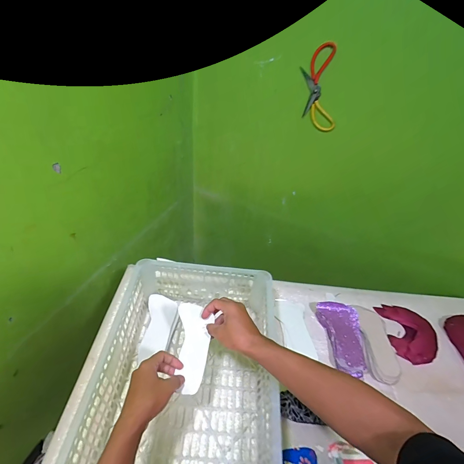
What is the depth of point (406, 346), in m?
0.71
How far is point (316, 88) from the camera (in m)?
0.86
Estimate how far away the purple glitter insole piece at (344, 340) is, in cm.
69.0
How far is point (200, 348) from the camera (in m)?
0.52
